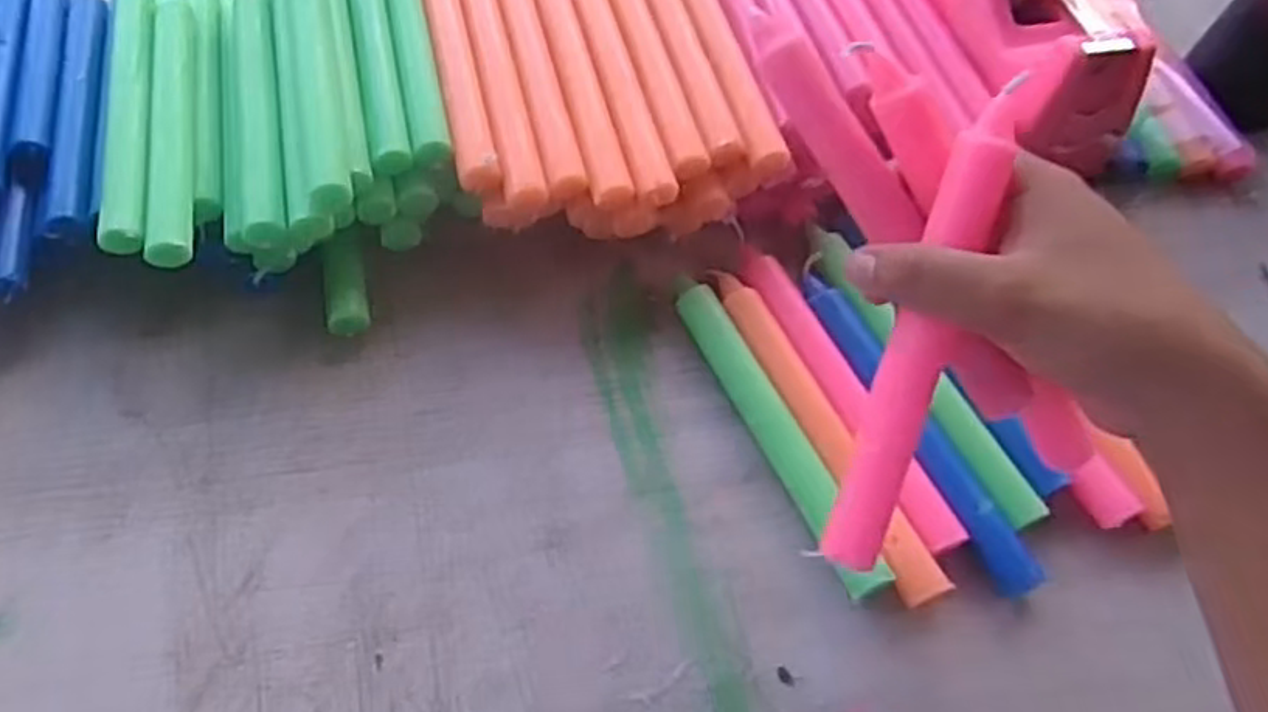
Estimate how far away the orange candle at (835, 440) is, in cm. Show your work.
Endpoints: (719, 270), (931, 603)
Actual size ≈ 17.6 cm
Apparent size = √((931 − 719)² + (603 − 270)²) = 395 px
Focal length ≈ 990 px
Distance from the camera = focal length × actual size / apparent size = 990 × 17.6 / 395 = 44.1 cm
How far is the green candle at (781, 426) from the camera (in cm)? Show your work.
Endpoints: (683, 283), (875, 593)
Actual size ≈ 16.4 cm
Apparent size = √((875 − 683)² + (593 − 283)²) = 365 px
Distance from the camera = focal length × actual size / apparent size = 990 × 16.4 / 365 = 44.5 cm
